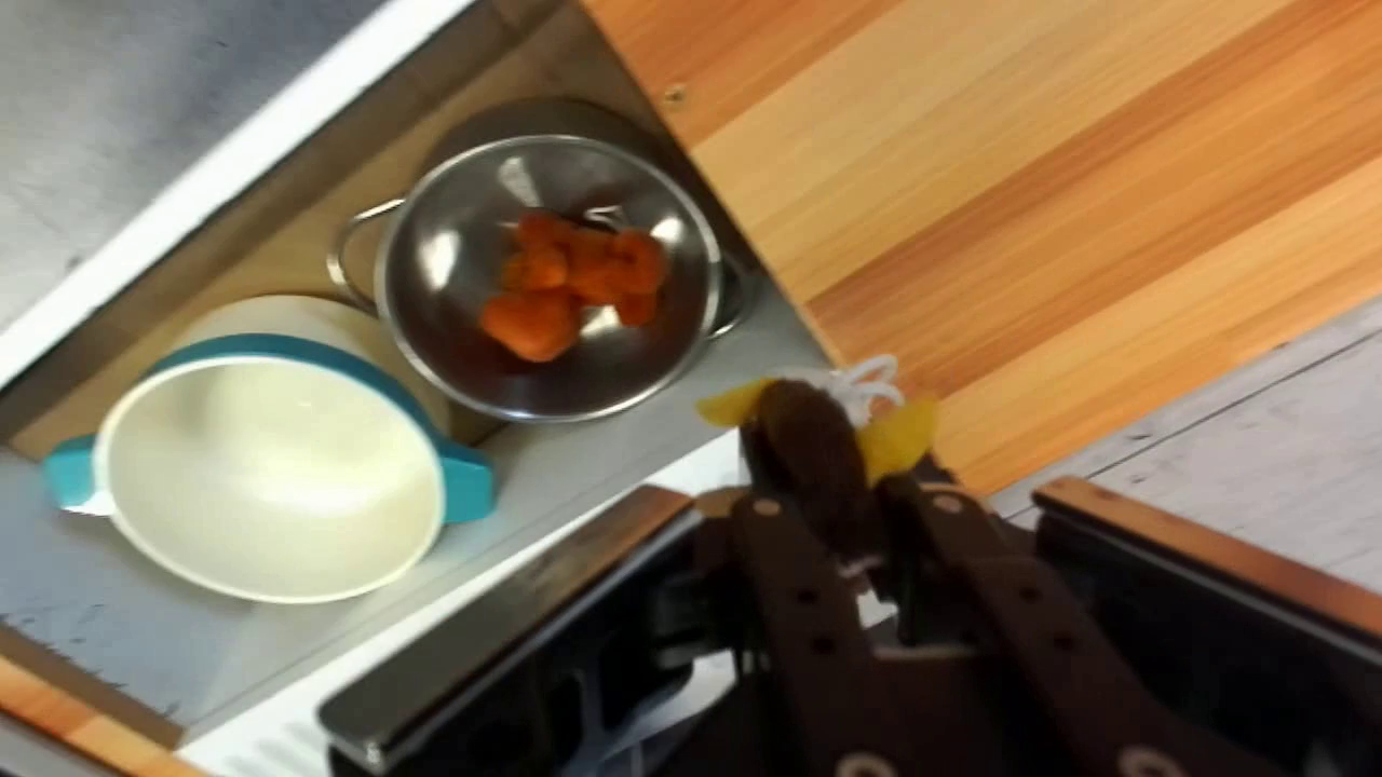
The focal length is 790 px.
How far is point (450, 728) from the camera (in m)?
0.087
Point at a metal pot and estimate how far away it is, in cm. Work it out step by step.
Position in the image: (549, 154)
Opposite edges: (441, 151), (648, 396)
Size in the image = √((648 - 441)² + (396 - 151)²) = 321 px
Actual size ≈ 11.9 cm
Distance from the camera = focal length · actual size / size in the image = 790 · 11.9 / 321 = 29.3 cm
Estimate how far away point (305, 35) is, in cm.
73.2
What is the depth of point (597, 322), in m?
0.326
